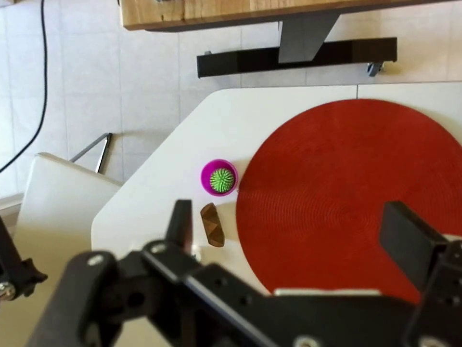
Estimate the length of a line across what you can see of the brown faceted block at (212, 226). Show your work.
True size ≈ 7.2 cm
Edge pixels: (206, 205), (218, 247)
Apparent size = √((218 - 206)² + (247 - 205)²) = 44 px
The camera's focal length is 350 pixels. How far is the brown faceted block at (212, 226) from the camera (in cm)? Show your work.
Depth = focal length × true size / apparent size = 350 × 7.2 / 44 = 57.3 cm
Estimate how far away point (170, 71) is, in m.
1.328
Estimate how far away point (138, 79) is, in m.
1.353
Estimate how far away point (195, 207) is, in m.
0.596
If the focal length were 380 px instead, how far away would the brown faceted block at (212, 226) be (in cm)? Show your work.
Depth = focal length × true size / apparent size = 380 × 7.2 / 44 = 62.2 cm
